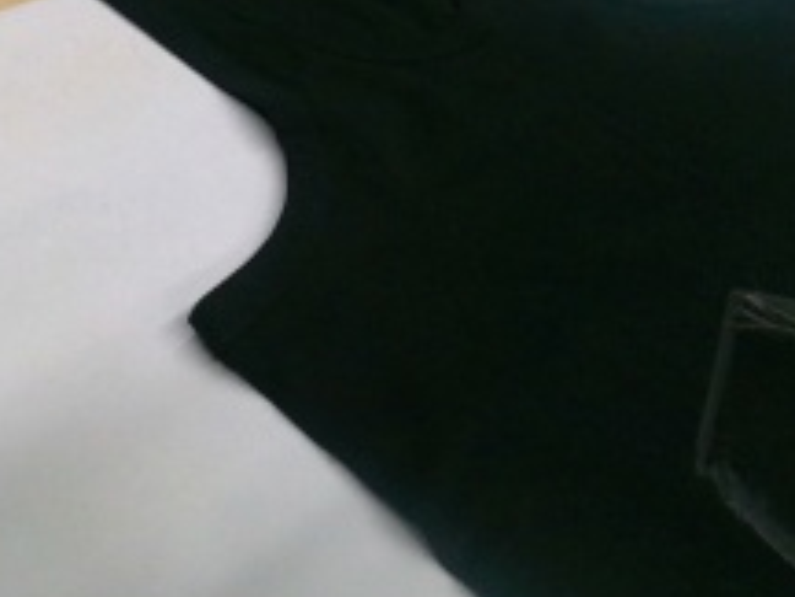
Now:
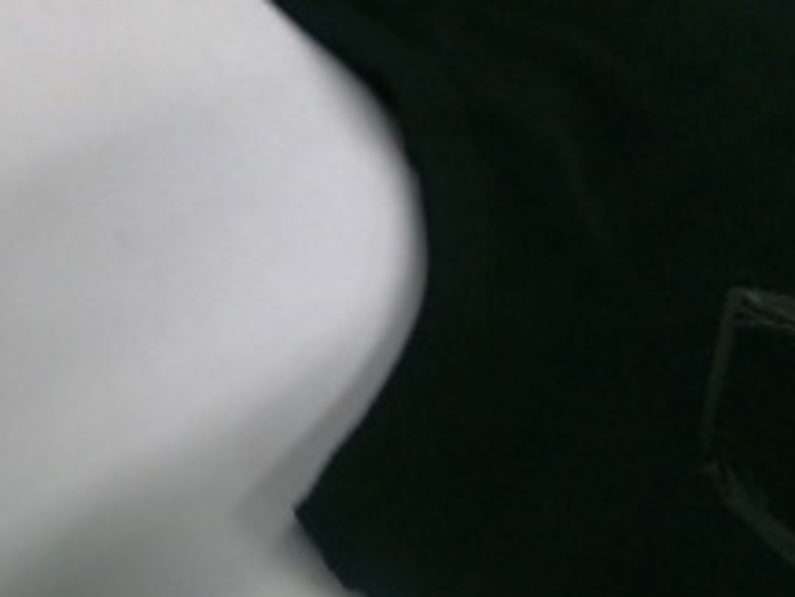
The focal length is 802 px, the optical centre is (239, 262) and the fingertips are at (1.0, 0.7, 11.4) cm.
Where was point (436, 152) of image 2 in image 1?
[297, 144]
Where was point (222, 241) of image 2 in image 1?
[161, 202]
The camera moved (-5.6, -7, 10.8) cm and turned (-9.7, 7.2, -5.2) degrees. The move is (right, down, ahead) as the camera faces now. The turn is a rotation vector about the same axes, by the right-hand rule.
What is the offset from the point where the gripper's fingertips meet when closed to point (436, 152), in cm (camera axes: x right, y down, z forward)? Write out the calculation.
Same point in image 1: (297, 144)
Lens distortion: small
Corrected for the turn = (297, 144) rotated by (9.7, -7.2, 5.2) degrees = (213, 2)
Disparity in x = 213 - 436 = -223 px
Pixels from centre = 213 - 239 = -26 px
Depth = (focal length * move right - pixels from centre * move ahead) / disparity = (802 * (-5.6) - (-26) * 10.8) / (-223) = (-4491.2 - (-280.8)) / (-223) = -4210.4 / (-223) = 18.9 cm
Right of the camera = (x - centre x) * depth / focal length = (436 - 239) * 18.9 / 802 = 4.6 cm
Down from the camera = (y - centre y) * depth / focal length = (152 - 262) * 18.9 / 802 = -2.6 cm
From the fingertips = (right, down, depth) - fingertips = (4.6, -2.6, 18.9) - (1.0, 0.7, 11.4) = (3.6, -3.3, 7.5) cm
Between the fingers? no
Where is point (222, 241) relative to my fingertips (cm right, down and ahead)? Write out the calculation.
Same point in image 1: (161, 202)
Lens distortion: small
Corrected for the turn = (161, 202) rotated by (9.7, -7.2, 5.2) degrees = (66, 48)
Disparity in y = 48 - 241 = -193 px
Pixels from centre = 48 - 262 = -214 px
Depth = (focal length * move down - pixels from centre * move ahead) / disparity = (802 * (-7) - (-214) * 10.8) / (-193) = (-5614 - (-2311.2)) / (-193) = -3302.8 / (-193) = 17.1 cm
Right of the camera = (x - centre x) * depth / focal length = (222 - 239) * 17.1 / 802 = -0.4 cm
Down from the camera = (y - centre y) * depth / focal length = (241 - 262) * 17.1 / 802 = -0.4 cm
From the fingertips = (right, down, depth) - fingertips = (-0.4, -0.4, 17.1) - (1.0, 0.7, 11.4) = (-1.4, -1.1, 5.7) cm
Between the fingers? no
